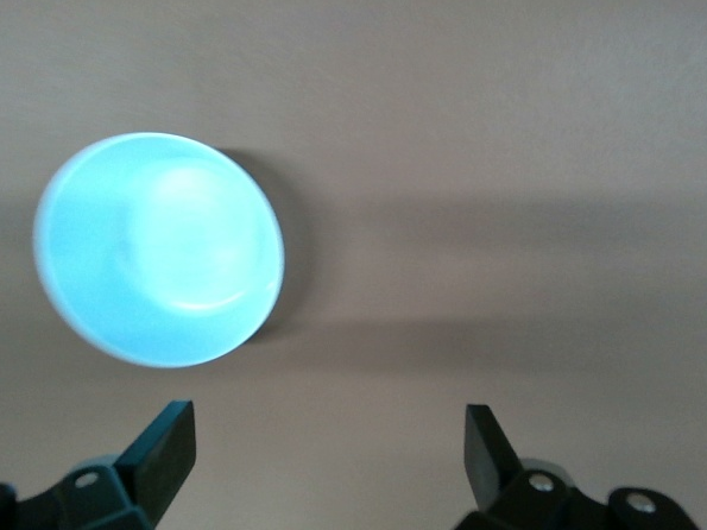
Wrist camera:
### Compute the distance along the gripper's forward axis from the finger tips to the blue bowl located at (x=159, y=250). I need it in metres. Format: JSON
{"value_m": 0.11}

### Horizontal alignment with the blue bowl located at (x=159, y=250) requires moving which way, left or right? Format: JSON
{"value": "left"}

